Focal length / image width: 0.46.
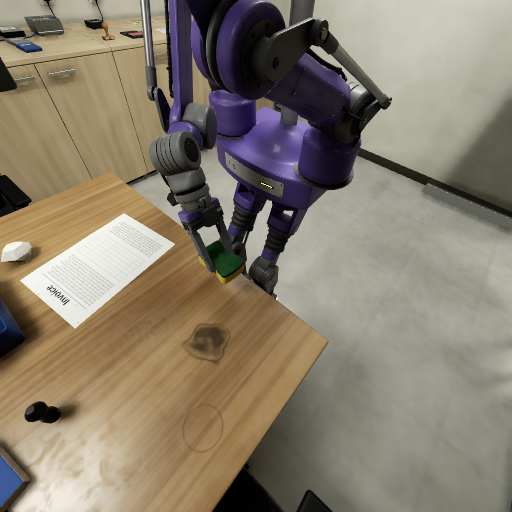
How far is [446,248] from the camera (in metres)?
1.790

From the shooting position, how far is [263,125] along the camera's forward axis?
764mm

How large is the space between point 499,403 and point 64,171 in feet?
8.733

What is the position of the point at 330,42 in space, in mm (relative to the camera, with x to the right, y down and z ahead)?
(95, -271, 317)

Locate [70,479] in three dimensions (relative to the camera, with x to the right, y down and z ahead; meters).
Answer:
(-0.288, 0.347, 0.388)

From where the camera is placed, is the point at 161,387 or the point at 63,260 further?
the point at 63,260

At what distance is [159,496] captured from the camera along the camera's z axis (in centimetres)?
38.3

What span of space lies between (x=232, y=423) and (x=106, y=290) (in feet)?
1.341

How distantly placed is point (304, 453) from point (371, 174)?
2225 millimetres

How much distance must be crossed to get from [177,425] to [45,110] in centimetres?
170.9

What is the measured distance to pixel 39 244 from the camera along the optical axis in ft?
2.180

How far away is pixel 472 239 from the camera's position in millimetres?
1869

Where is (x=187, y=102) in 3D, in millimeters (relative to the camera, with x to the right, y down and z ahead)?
(-136, -305, 497)

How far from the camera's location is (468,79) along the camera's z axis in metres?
1.736

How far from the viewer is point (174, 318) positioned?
562 millimetres

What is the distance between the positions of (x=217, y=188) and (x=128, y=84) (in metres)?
0.855

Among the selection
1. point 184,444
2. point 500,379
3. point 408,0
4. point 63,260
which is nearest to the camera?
point 184,444

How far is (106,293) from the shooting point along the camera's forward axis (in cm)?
58.9

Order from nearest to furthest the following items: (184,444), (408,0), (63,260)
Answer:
1. (184,444)
2. (63,260)
3. (408,0)

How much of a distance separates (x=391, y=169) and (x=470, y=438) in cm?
211.6

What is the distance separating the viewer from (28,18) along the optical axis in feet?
4.521

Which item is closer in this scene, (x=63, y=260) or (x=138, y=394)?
(x=138, y=394)

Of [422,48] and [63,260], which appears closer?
[63,260]
